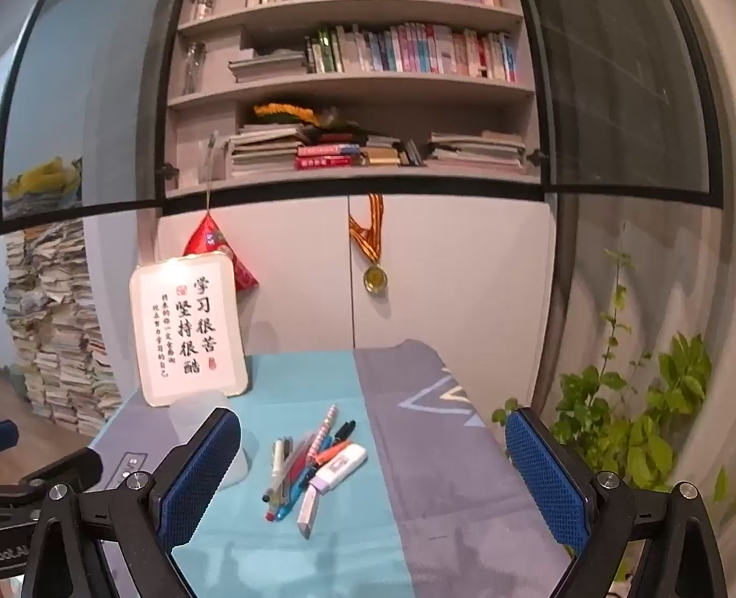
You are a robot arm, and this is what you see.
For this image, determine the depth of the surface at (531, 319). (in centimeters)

It's 83.0 centimeters away.

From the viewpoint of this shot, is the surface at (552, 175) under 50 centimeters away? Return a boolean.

False

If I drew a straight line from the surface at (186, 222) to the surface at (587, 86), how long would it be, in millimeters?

Estimated: 1050 millimeters.

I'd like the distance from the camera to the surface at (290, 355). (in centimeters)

It's roughly 64.0 centimeters from the lens.

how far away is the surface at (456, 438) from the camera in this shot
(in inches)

The depth is 15.2 inches.

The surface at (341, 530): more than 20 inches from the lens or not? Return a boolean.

False

